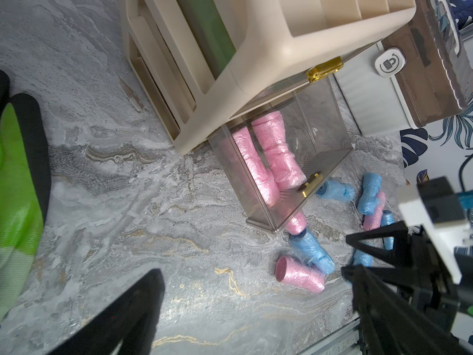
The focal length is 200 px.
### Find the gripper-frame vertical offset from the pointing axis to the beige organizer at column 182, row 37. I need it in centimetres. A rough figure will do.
10 cm up.

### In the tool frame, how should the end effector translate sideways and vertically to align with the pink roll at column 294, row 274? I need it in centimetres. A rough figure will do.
6 cm to the right, then 23 cm down.

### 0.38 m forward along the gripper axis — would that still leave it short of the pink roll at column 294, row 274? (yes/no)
No.

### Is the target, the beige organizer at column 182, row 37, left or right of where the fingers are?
Left.

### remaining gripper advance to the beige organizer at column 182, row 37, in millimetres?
About 115 mm.

